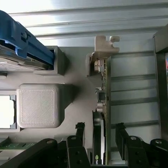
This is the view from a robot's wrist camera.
**Question:** Find the distance between the grey block seen at <39, 105> and the gpu seen at <104, 80>.
(a) 5.7 centimetres (b) 8.9 centimetres
**Answer:** (b) 8.9 centimetres

**Question:** Need depth of the processor chip seen at <0, 111> from the camera.
(a) 21.8 centimetres (b) 36.7 centimetres (c) 104.1 centimetres (d) 61.8 centimetres
**Answer:** (a) 21.8 centimetres

**Question:** How much farther from the camera is the gpu seen at <104, 80> than the grey block seen at <39, 105>?
(a) 7.0 centimetres (b) 14.6 centimetres
**Answer:** (a) 7.0 centimetres

**Question:** Where along the depth axis is the point at <77, 153>, counting from the camera?
(a) 17.4 centimetres (b) 36.2 centimetres (c) 8.3 centimetres
**Answer:** (c) 8.3 centimetres

**Question:** I'm trying to tell which is farther from the camera, the point at <107, 91> or the point at <83, 35>.
(a) the point at <83, 35> (b) the point at <107, 91>
**Answer:** (a) the point at <83, 35>

**Question:** From the camera's point of view, is the point at <140, 44> or the point at <35, 103> farther away?
(a) the point at <140, 44> (b) the point at <35, 103>
**Answer:** (a) the point at <140, 44>

**Question:** Need depth of the point at <112, 117> from the camera.
(a) 8.8 centimetres (b) 37.4 centimetres (c) 14.2 centimetres (d) 23.1 centimetres
**Answer:** (d) 23.1 centimetres

**Question:** From this vantage point, how far off is the point at <60, 85>?
(a) 37.7 centimetres (b) 9.6 centimetres (c) 74.4 centimetres (d) 19.1 centimetres
**Answer:** (b) 9.6 centimetres

